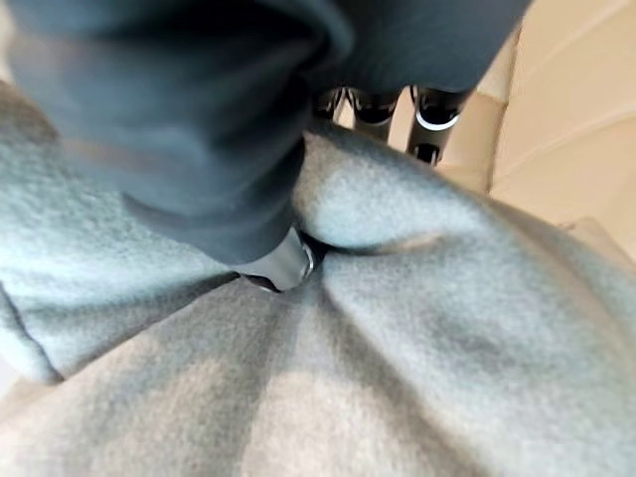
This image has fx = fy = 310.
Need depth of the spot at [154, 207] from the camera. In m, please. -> Around 0.065 m.
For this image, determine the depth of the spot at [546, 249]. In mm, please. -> Around 84 mm.
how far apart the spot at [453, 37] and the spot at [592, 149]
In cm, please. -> Around 50.1 cm.
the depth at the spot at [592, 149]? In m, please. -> Around 0.412 m.
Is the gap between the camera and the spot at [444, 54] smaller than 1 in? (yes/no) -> No.
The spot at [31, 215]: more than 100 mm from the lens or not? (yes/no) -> No.
